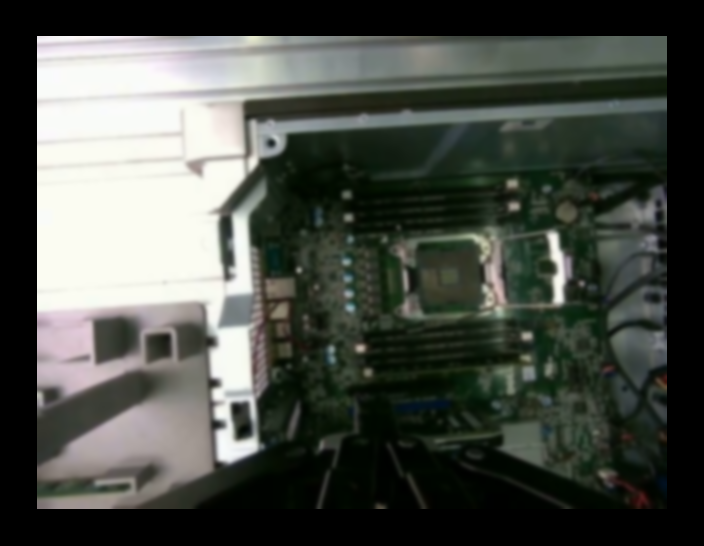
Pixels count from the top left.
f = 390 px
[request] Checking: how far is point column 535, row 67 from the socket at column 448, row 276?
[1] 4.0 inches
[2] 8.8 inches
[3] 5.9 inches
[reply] [2]
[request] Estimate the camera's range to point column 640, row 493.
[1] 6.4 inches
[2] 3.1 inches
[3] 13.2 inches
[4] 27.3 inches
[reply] [3]
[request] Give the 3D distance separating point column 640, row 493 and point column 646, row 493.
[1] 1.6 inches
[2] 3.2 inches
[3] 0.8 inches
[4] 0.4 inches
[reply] [4]
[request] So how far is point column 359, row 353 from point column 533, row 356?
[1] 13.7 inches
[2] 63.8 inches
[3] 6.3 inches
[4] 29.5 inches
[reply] [3]
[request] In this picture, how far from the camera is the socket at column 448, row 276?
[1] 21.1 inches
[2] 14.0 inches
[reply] [2]
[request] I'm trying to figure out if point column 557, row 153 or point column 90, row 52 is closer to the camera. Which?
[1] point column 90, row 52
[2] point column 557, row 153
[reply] [2]
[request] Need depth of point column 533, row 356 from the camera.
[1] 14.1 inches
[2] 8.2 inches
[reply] [1]
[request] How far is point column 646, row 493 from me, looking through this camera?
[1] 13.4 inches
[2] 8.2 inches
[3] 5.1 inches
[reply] [1]
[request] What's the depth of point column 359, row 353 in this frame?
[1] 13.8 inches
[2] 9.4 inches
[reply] [1]
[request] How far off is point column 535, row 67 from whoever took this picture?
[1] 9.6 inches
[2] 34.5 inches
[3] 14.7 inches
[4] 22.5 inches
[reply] [3]
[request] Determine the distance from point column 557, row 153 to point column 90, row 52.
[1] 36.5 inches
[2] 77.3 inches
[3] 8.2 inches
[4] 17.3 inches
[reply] [4]
